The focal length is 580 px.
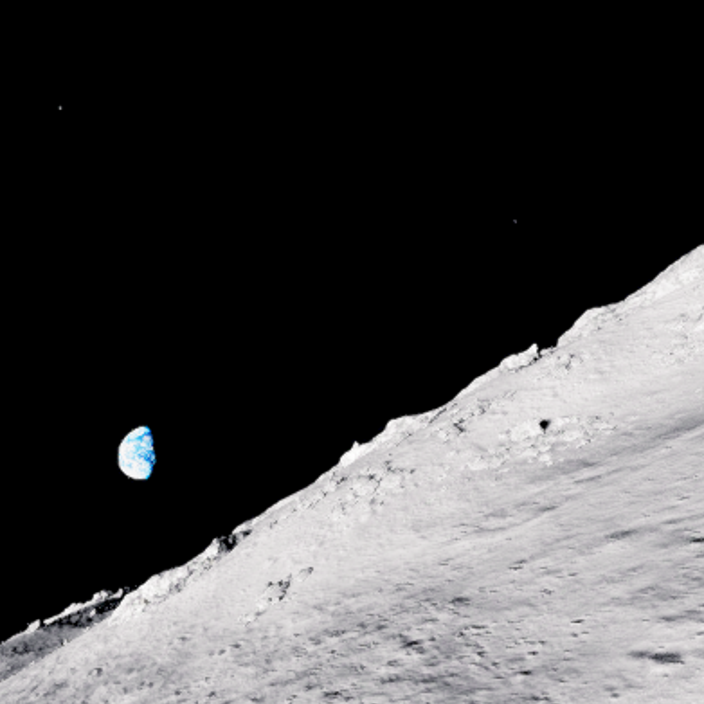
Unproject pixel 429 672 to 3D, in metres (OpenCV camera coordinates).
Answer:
(2.38, 9.72, 16.74)

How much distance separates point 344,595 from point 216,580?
866 inches

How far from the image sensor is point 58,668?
51.0 m

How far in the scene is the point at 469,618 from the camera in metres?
19.2

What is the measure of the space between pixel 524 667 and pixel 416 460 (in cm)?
3415

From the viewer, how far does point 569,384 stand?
48767 millimetres

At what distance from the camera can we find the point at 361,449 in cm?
6854

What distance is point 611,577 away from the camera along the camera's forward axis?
55.1 ft

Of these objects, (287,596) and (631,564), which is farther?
(287,596)

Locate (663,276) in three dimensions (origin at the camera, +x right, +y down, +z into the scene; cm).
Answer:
(3950, -929, 6951)

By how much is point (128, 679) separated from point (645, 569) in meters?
34.1

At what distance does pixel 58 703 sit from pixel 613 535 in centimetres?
3813

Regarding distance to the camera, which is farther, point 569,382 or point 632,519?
point 569,382

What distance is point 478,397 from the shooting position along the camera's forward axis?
57430 mm

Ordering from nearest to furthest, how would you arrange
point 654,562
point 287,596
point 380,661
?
1. point 654,562
2. point 380,661
3. point 287,596

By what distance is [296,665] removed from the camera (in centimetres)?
2418

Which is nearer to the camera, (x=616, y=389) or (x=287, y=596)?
(x=287, y=596)

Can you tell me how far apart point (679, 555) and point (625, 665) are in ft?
16.3

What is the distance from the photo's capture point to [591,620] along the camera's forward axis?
49.3 ft

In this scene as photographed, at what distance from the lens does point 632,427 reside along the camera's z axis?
115 ft

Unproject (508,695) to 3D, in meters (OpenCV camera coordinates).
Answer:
(3.92, 8.59, 13.56)

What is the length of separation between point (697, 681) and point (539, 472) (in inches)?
987

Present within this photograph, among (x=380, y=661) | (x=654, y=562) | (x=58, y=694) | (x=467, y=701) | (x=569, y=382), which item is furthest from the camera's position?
(x=569, y=382)
